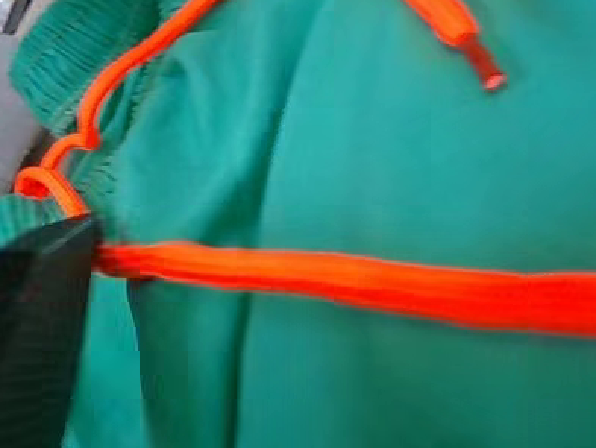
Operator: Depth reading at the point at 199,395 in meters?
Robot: 0.093 m
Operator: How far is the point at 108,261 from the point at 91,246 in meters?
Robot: 0.007 m
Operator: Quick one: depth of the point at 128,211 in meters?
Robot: 0.107 m
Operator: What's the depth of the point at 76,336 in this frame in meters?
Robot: 0.083 m
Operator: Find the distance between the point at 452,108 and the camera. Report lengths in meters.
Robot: 0.086 m
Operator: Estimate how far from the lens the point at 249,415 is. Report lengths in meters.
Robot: 0.090 m
